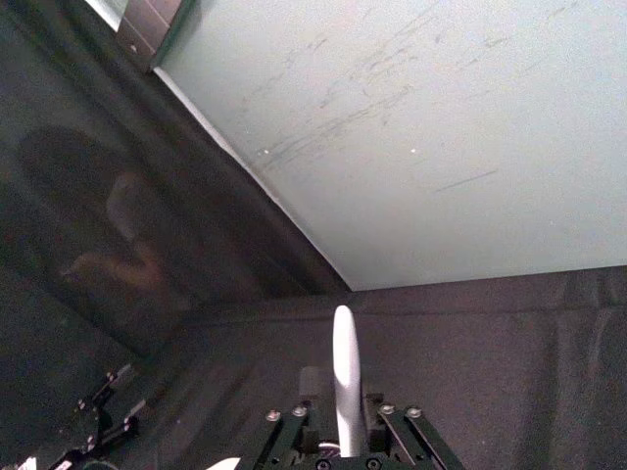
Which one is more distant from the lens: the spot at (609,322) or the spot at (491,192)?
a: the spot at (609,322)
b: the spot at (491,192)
b
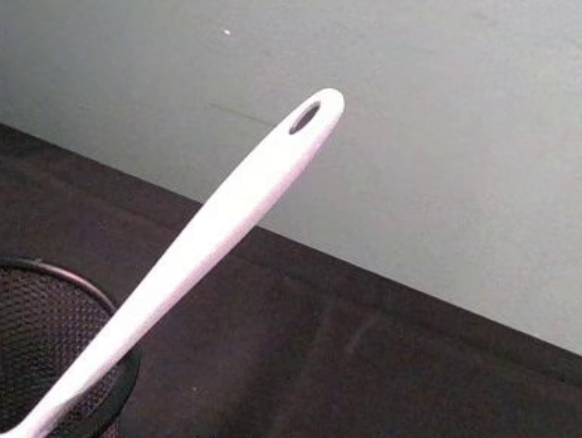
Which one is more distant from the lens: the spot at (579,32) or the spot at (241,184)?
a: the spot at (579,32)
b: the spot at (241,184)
a
